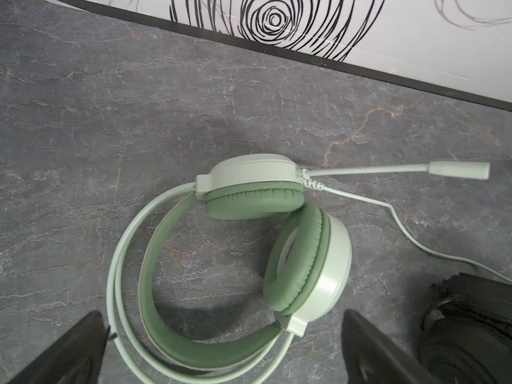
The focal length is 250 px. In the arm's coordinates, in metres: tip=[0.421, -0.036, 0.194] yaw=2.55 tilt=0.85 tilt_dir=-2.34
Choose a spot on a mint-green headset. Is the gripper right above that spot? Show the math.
Mint-green headset: at (253, 187)
Where the gripper would land: (186, 297)
Gap right in the picture ≈ 0.046 m
Gap up in the picture ≈ 0.085 m
Picture right, in the arm's axes = (cos(yaw), sin(yaw)) = (cos(2.55), sin(2.55)) = (-0.830, 0.558)
Picture up, in the arm's axes = (-sin(yaw), cos(yaw)) = (-0.558, -0.830)
Move = gap right × picture right + gap up × picture up = 0.046 × (-0.830, 0.558) + 0.085 × (-0.558, -0.830) = (-0.086, -0.045) m
Goal = tip + move = (0.421, -0.036) + (-0.086, -0.045) = (0.335, -0.081) m
Distance to move = √((-0.086)² + (-0.045)²) = 0.097 m
Lined up (within 0.02 m)? 0.097 ≥ 0.02, so no
